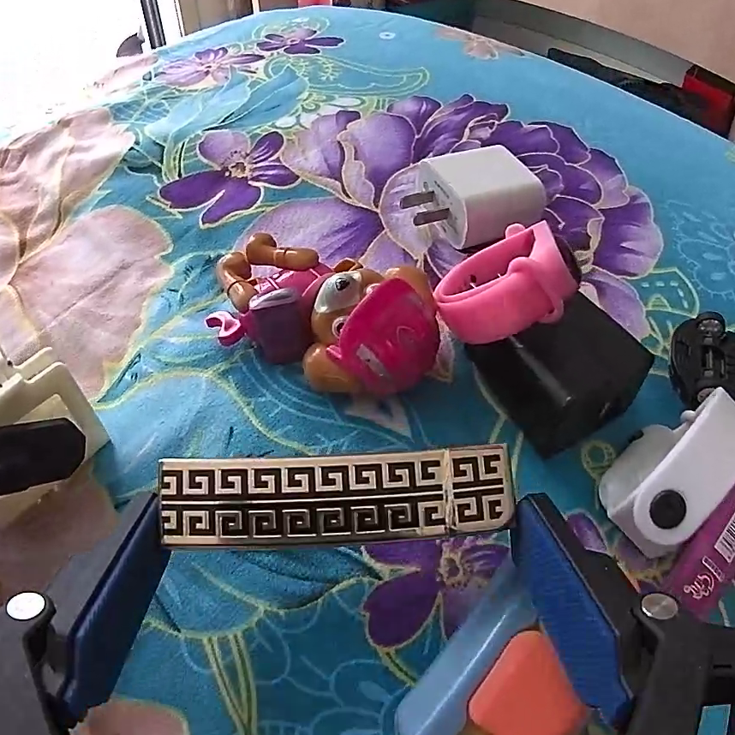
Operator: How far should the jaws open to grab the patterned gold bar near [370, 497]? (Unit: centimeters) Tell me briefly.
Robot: Looks like 1.9 centimetres.
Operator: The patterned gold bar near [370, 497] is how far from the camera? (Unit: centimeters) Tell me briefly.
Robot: 11.0 centimetres or so.
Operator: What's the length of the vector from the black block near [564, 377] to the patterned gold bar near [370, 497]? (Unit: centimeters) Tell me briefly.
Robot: About 6.8 centimetres, straight-line.
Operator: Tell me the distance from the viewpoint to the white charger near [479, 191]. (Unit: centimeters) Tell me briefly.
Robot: Roughly 19.9 centimetres from the viewpoint.
